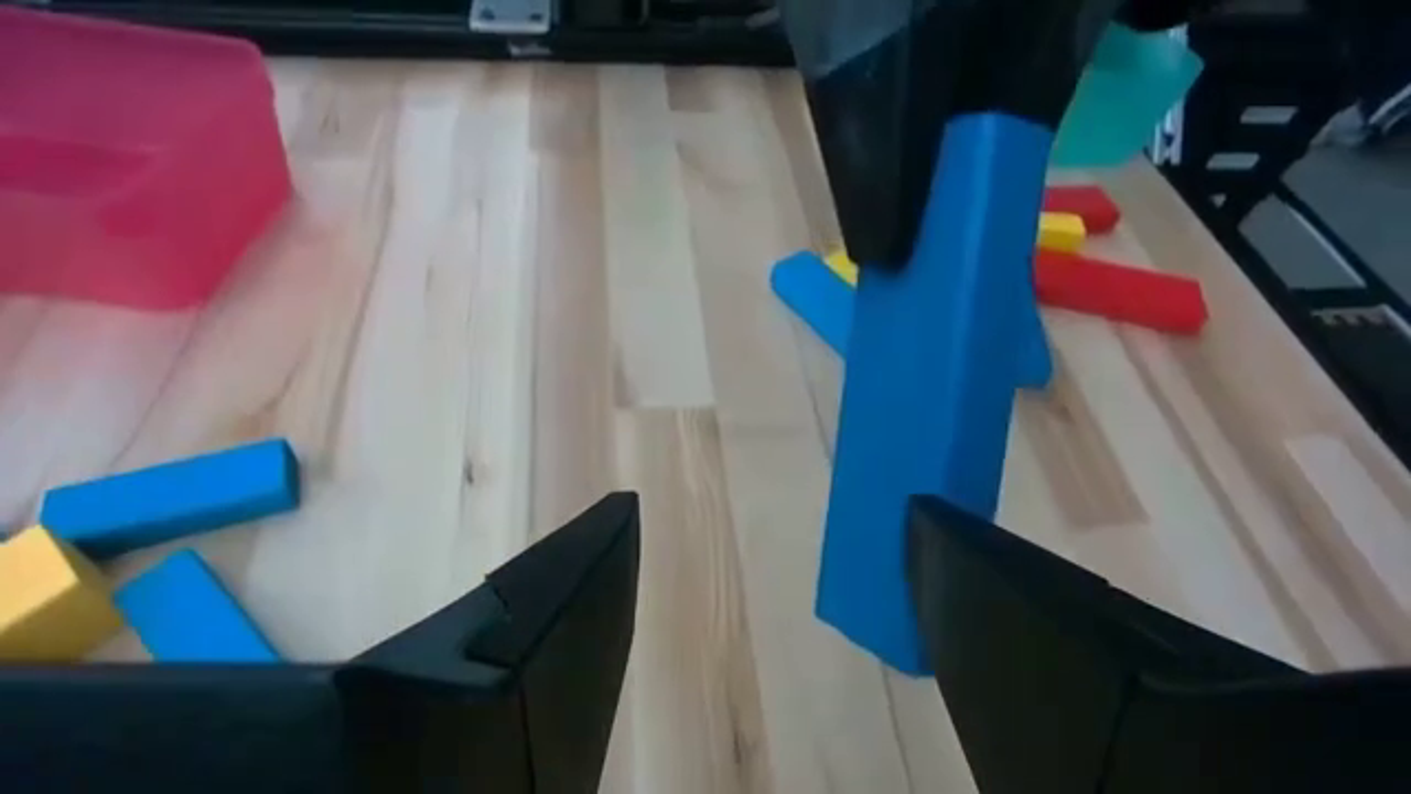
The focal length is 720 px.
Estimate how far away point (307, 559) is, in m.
0.258
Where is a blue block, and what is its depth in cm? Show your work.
Location: (942, 316)
Edges: (871, 651), (989, 114)
Span in pixels = √((989 − 871)² + (651 − 114)²) = 550 px
True span ≈ 8.9 cm
Distance from the camera = focal length × true span / span in pixels = 720 × 8.9 / 550 = 11.7 cm
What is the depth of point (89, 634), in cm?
22.8
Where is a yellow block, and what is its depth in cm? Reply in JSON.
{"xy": [60, 618], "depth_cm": 21.8}
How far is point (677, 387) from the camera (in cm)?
32.1
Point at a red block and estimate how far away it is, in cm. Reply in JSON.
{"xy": [1134, 296], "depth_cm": 36.6}
